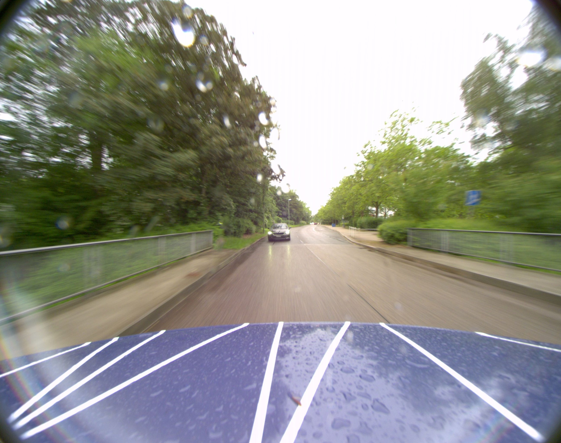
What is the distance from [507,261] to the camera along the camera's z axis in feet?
18.6

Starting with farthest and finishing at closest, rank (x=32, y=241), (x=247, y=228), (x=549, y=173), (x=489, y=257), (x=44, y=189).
(x=247, y=228) > (x=44, y=189) > (x=32, y=241) > (x=549, y=173) > (x=489, y=257)

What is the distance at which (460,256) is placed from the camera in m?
7.77

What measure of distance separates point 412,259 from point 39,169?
22312mm

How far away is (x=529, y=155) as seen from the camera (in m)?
11.3

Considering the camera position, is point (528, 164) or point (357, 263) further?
point (528, 164)

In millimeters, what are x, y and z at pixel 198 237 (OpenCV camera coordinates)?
(-3566, 607, 8466)

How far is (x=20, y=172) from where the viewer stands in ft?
38.2

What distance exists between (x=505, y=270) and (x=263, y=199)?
22334 mm

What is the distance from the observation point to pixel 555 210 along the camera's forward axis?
7943 millimetres

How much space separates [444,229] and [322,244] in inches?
335

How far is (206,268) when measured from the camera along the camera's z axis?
21.4 feet

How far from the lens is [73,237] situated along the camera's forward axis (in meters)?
12.3

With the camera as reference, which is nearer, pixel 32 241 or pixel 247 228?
pixel 32 241

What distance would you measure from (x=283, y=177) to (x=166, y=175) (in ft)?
24.6

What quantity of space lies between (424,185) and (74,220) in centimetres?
1925

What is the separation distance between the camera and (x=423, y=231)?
965 cm

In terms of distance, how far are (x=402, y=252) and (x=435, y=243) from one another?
1.89 metres

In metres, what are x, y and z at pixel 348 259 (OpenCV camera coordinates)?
(3.24, 1.74, 9.57)

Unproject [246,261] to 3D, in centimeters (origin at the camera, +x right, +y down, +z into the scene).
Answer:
(-153, 164, 865)

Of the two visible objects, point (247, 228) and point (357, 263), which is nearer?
point (357, 263)

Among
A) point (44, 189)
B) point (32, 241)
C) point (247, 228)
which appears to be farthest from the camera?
point (247, 228)

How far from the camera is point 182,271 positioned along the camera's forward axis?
6238 millimetres
